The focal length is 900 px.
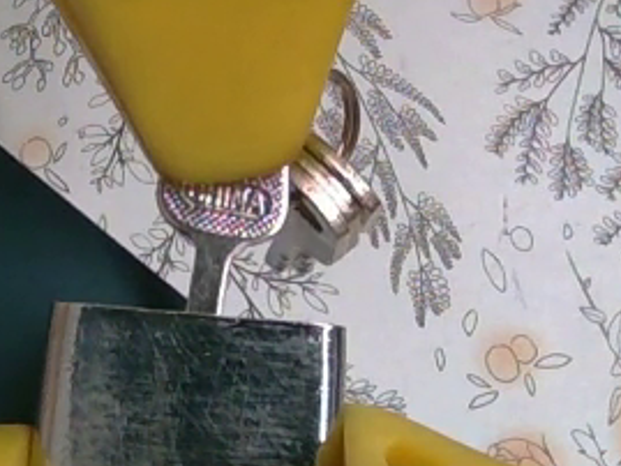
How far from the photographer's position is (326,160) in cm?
10.2

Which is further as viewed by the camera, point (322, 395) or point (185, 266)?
point (185, 266)

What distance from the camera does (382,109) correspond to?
0.816ft

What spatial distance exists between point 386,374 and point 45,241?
138 mm

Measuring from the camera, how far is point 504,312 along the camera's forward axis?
236 mm

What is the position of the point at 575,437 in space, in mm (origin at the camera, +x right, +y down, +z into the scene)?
(61, 47, 229)

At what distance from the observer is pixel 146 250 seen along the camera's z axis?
23.2 centimetres

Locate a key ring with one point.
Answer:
(349, 118)

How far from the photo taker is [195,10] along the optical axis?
0.256 ft

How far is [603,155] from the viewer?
0.820 feet

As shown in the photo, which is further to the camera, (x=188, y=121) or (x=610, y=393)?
(x=610, y=393)

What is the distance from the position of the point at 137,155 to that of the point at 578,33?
0.127 metres

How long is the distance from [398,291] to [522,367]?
3.4cm

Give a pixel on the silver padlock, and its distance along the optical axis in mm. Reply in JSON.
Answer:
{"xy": [188, 451], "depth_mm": 85}

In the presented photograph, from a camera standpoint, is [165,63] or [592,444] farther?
[592,444]

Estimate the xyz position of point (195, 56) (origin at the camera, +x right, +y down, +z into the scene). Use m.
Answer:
(-0.011, -0.016, 0.082)

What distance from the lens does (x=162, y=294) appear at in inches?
4.07

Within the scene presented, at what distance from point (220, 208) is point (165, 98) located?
0.016m

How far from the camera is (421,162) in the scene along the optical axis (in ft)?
0.804
